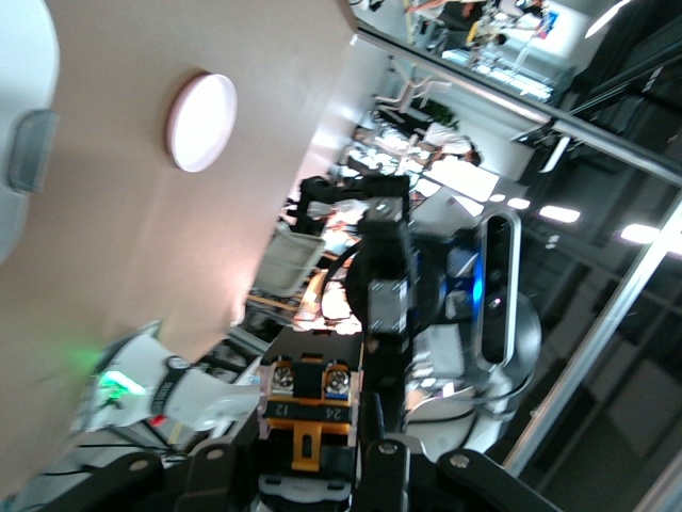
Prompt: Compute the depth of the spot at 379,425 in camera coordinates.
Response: It's 136 millimeters away.

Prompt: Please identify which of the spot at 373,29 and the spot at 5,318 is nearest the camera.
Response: the spot at 5,318

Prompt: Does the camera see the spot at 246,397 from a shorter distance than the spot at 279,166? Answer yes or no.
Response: yes

